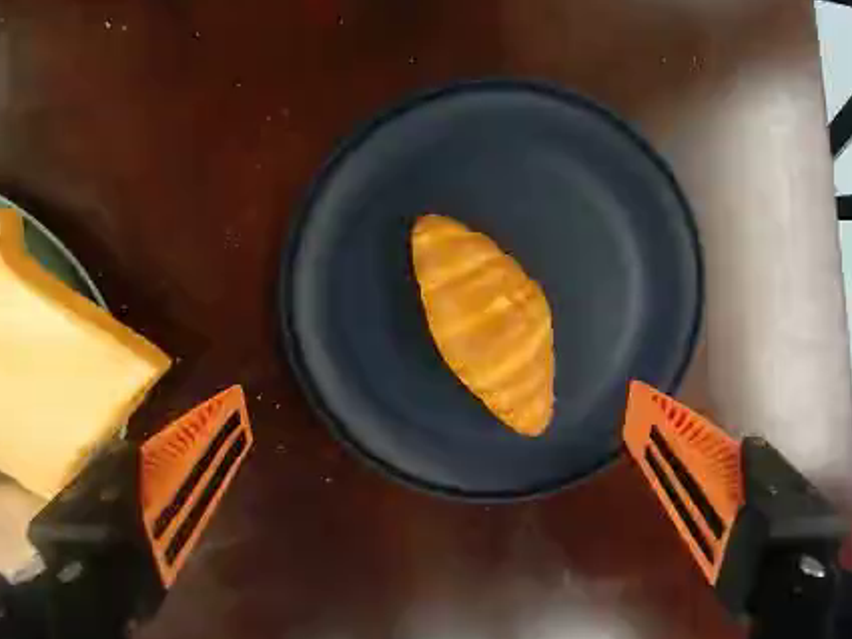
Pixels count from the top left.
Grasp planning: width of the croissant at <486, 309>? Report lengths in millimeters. Approx. 66 millimeters
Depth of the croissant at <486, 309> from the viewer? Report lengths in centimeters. Approx. 26.3 centimeters
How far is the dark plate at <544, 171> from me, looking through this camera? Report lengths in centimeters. Approx. 29.4 centimeters
